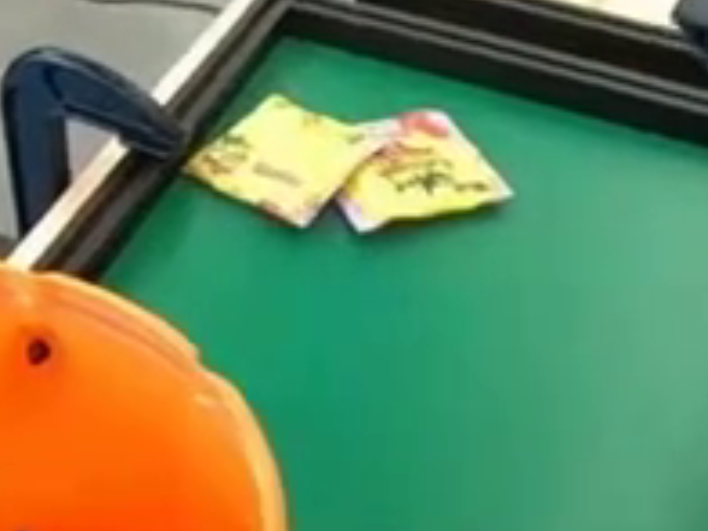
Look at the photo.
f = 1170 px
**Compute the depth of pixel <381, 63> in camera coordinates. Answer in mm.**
658 millimeters

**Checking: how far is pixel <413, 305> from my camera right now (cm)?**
52 centimeters

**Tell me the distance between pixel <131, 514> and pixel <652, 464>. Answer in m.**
0.22 meters

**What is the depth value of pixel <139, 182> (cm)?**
54 centimeters

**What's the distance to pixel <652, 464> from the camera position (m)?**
0.46 meters

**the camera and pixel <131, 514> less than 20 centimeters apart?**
nope

